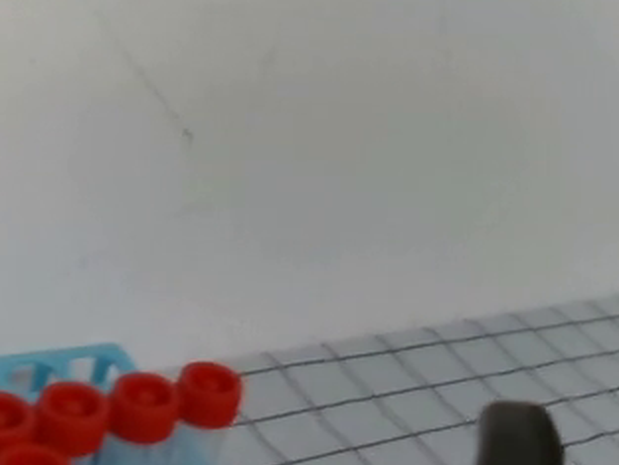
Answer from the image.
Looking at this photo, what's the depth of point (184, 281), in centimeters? I'd estimate 68.8cm.
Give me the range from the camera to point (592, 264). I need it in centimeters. I'd say 93.3cm.
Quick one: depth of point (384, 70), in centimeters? 69.6cm, roughly.
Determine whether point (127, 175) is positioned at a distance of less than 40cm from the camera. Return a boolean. false
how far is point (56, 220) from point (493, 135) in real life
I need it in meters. ~0.303m
